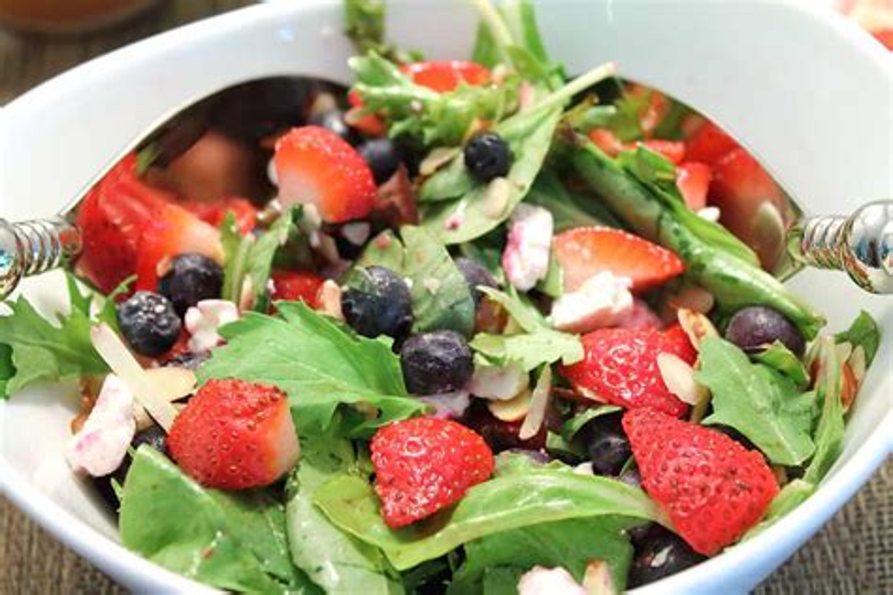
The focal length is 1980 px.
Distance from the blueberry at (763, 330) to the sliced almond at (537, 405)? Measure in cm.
5.2 centimetres

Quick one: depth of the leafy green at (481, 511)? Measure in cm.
37.0 centimetres

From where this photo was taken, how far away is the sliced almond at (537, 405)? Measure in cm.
40.8 centimetres

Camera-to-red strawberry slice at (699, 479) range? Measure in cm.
36.7 centimetres

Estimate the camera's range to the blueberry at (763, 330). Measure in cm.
41.9 centimetres

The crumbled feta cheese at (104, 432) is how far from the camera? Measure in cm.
39.0 centimetres

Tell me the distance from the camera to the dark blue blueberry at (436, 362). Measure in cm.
40.4 centimetres

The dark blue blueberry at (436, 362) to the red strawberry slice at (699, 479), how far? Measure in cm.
6.5 centimetres

